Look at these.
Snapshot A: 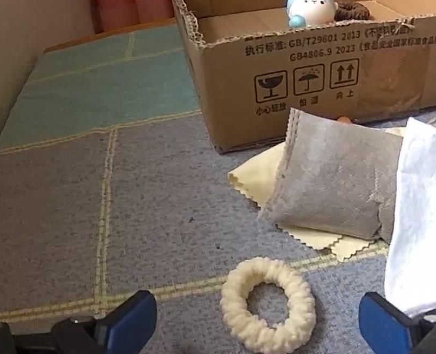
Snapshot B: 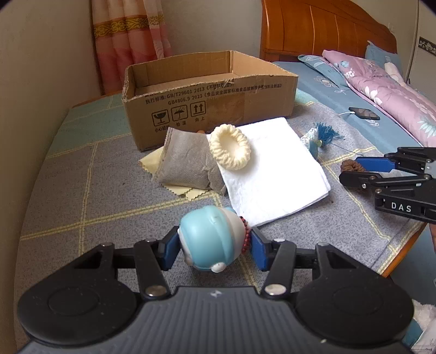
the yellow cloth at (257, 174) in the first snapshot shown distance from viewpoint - 21.3 cm.
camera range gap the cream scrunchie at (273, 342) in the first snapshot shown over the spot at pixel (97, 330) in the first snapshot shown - 4.5 cm.
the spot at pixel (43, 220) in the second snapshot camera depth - 17.7 cm.
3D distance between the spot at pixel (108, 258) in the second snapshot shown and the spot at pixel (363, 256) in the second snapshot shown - 20.6 cm.
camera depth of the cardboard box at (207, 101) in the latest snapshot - 23.8 cm.
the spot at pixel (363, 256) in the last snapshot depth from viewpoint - 14.7 cm.
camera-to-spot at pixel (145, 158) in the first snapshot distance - 26.6 cm.
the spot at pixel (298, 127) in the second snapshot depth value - 29.8 cm.
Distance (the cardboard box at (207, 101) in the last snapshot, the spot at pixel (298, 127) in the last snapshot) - 15.6 cm.
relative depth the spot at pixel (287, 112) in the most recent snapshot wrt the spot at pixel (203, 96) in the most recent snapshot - 6.8 cm.
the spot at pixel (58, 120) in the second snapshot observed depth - 33.2 cm.
